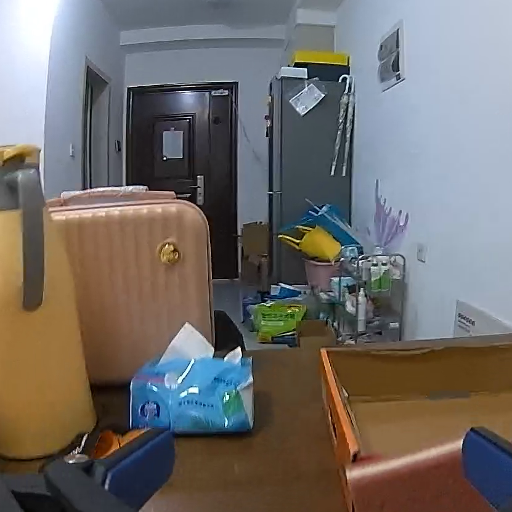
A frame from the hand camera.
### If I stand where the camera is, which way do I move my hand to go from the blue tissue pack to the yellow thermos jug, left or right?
left

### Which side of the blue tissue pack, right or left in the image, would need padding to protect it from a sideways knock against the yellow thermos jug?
left

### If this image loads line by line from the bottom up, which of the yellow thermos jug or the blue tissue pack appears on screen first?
the blue tissue pack

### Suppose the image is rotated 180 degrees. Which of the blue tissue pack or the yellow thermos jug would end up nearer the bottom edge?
the yellow thermos jug

